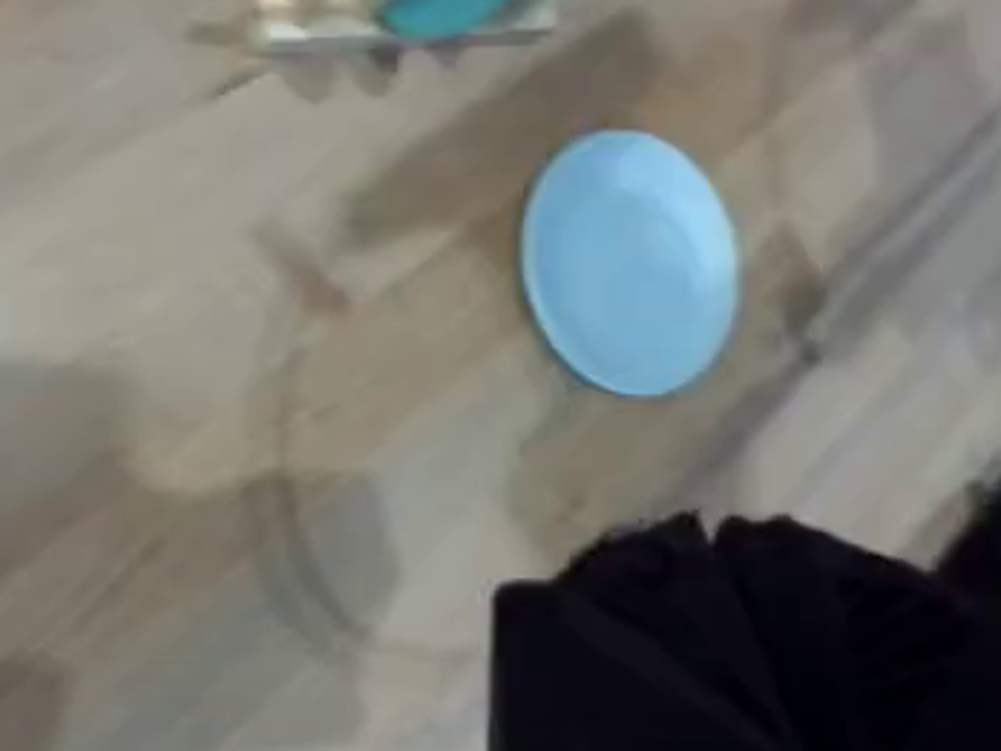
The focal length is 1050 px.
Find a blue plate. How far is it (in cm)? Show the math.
Location: (628, 231)
Opposite edges: (629, 133), (629, 395)
Span in the image = 395 - 133 = 262 px
Real span ≈ 11.3 cm
Depth = focal length × real span / span in the image = 1050 × 11.3 / 262 = 45.3 cm
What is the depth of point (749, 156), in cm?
49.7
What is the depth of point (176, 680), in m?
0.353
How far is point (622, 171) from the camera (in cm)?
45.1
